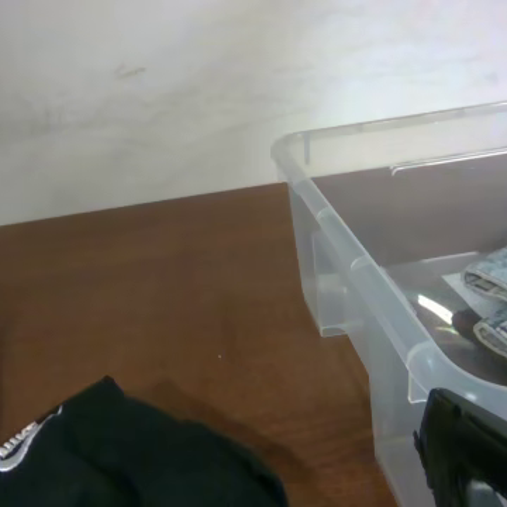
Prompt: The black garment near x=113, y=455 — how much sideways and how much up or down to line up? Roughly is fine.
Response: Left 5 cm; down 13 cm.

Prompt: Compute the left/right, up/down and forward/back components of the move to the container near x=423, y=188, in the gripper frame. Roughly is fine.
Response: Right 18 cm; down 4 cm; forward 28 cm.

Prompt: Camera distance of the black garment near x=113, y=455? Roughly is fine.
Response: Roughly 24 cm.

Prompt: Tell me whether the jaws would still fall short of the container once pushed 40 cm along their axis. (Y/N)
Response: N.

